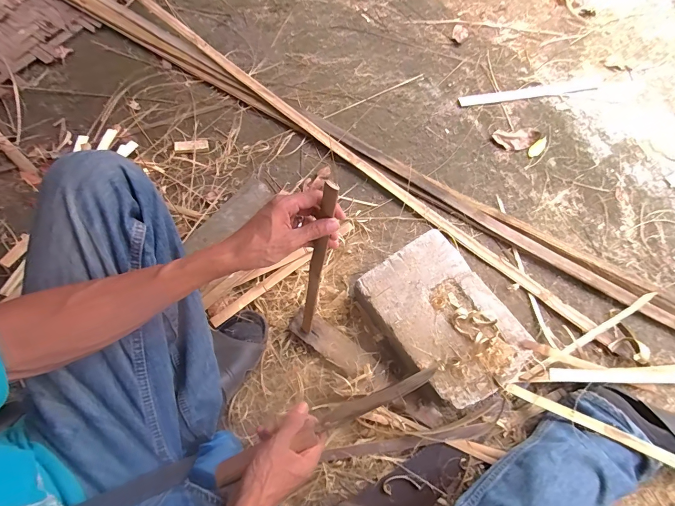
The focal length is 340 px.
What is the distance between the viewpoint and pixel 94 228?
36.4 cm

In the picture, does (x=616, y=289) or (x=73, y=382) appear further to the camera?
(x=616, y=289)

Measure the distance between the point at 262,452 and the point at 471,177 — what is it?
27.87 inches

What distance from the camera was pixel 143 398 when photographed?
1.307 ft

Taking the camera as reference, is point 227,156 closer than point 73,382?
No

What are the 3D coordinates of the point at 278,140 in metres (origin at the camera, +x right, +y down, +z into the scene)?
(-0.140, -0.269, 0.807)

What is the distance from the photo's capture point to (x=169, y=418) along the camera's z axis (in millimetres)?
422

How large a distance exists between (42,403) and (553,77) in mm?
1228

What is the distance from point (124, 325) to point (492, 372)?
21.22 inches

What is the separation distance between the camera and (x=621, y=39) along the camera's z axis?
958mm

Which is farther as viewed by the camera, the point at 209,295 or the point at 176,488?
the point at 209,295

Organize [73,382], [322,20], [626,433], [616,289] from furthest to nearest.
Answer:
[322,20] → [616,289] → [626,433] → [73,382]

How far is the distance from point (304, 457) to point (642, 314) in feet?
2.517

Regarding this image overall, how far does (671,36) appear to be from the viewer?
3.177 ft

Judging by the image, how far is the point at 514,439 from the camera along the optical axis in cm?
62.2

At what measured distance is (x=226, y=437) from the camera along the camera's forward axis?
0.533 m

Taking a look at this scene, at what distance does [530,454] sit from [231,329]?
0.538m

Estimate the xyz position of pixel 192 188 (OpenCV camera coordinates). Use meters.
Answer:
(-0.319, -0.143, 0.745)

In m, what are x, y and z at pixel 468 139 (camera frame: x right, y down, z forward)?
(0.322, -0.279, 0.828)

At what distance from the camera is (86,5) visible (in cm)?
87.6

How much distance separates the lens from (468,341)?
58.4 cm

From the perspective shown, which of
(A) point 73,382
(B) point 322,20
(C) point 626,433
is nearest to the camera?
(A) point 73,382

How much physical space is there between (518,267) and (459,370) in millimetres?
299
